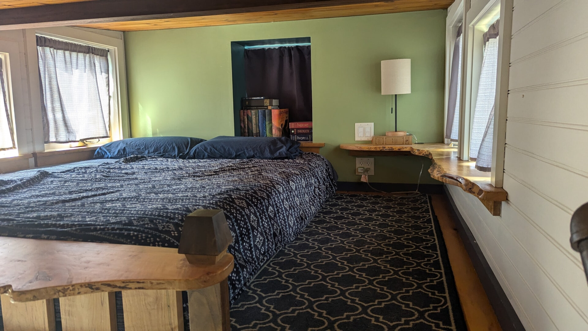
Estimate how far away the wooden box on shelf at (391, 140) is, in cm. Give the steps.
Edges: (371, 140), (412, 140)
Physical size: about 36.3 cm
Apparent size = 412 - 371 = 41 px
Focal length: about 420 px
Depth = focal length * physical size / apparent size = 420 * 36.3 / 41 = 371.9 cm
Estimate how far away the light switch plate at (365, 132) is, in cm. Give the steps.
Edges: (355, 131), (373, 131)
Physical size: about 18.0 cm
Apparent size = 373 - 355 = 18 px
Depth = focal length * physical size / apparent size = 420 * 18.0 / 18 = 420.0 cm
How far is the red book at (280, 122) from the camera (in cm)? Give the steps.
Edges: (279, 109), (280, 136)
Physical size: about 28.5 cm
Apparent size = sqrt((280 - 279)^2 + (136 - 109)^2) = 27 px
Depth = focal length * physical size / apparent size = 420 * 28.5 / 27 = 443.3 cm
